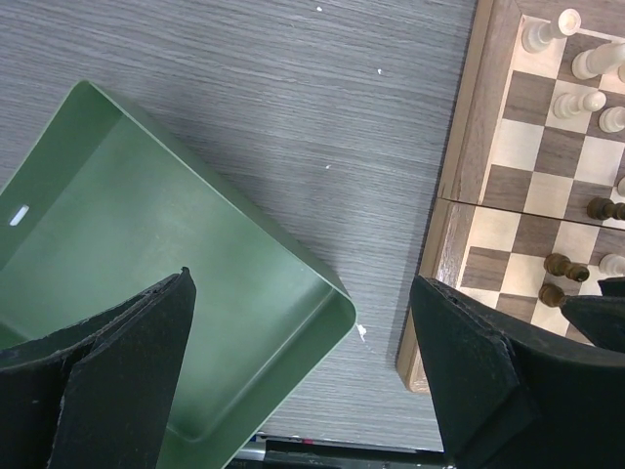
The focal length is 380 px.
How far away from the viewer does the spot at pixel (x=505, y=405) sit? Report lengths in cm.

8.1

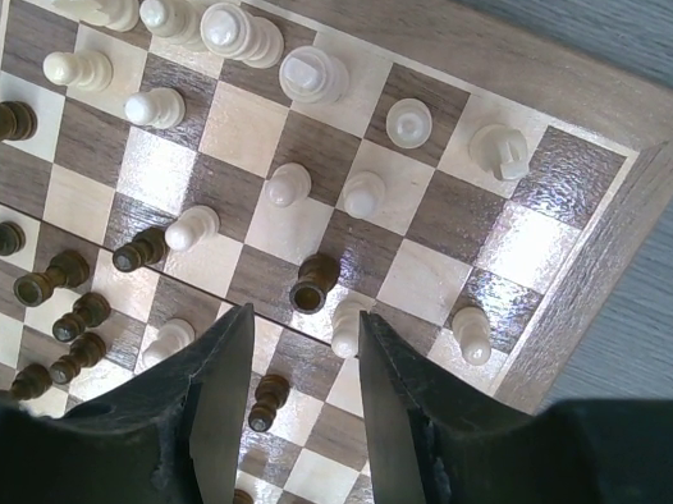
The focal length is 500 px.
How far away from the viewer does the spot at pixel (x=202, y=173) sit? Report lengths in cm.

20.6

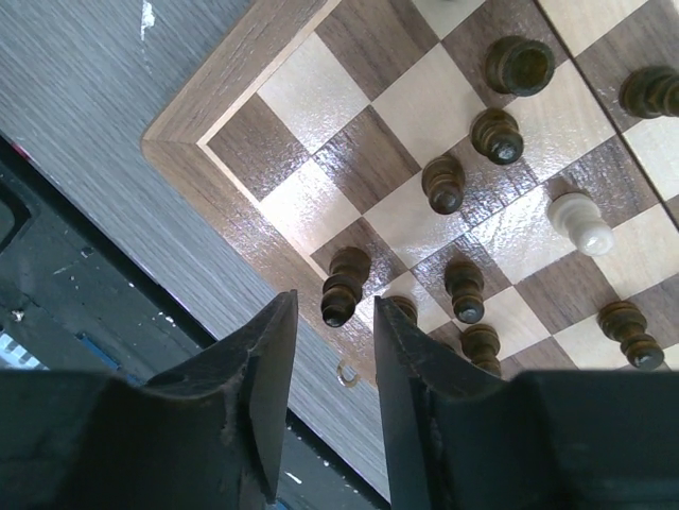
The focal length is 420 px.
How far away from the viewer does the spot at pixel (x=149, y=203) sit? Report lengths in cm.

20.9

